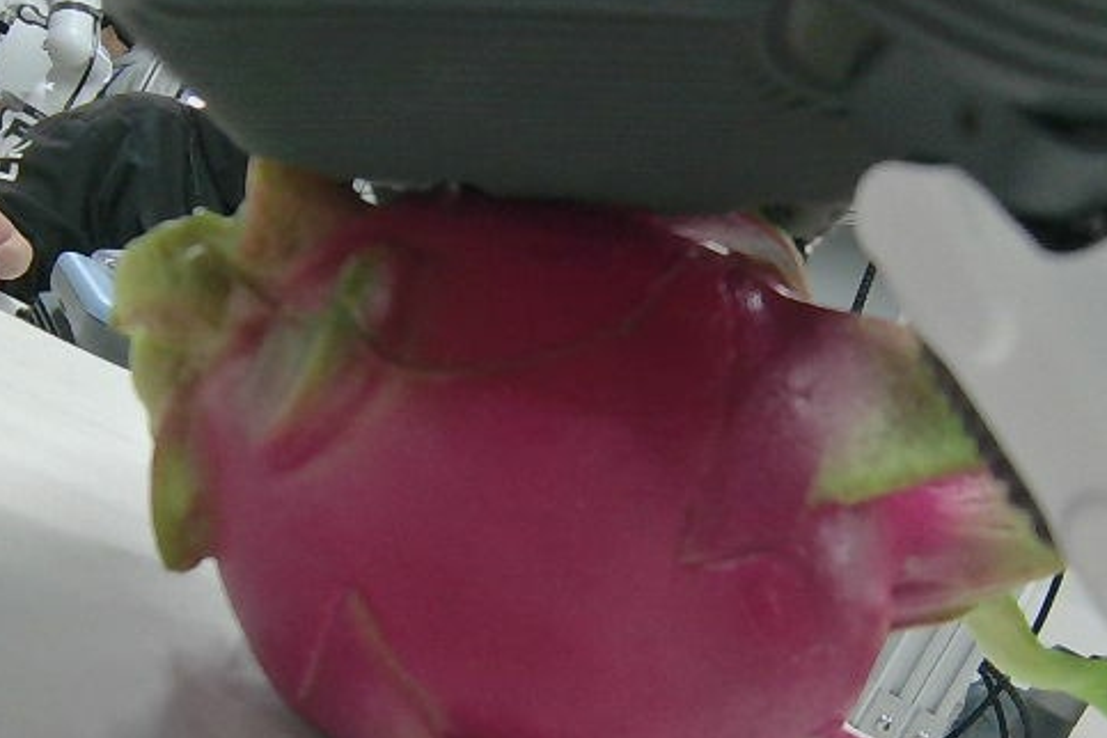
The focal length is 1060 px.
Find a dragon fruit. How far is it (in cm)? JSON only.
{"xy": [571, 514], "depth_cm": 13.3}
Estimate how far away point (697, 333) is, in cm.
13.0
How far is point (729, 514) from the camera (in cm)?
13.6
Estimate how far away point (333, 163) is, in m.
0.11
